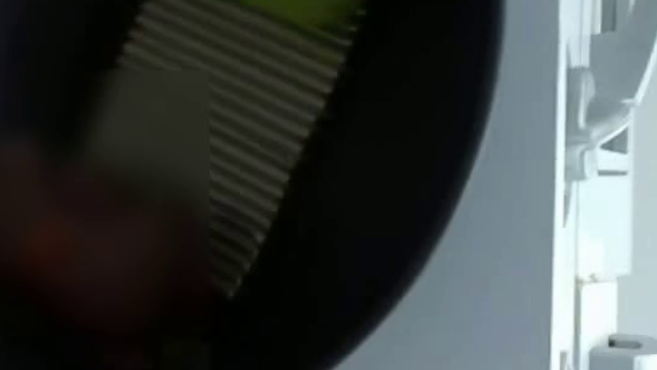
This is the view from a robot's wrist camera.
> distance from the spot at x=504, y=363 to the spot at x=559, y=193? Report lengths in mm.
about 46 millimetres
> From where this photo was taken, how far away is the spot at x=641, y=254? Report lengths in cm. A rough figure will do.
about 64 centimetres
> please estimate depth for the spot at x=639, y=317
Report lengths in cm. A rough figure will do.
about 63 centimetres
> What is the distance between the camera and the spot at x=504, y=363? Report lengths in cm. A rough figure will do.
about 23 centimetres
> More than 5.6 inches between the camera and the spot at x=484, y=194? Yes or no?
yes
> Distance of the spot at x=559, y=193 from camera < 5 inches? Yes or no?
no
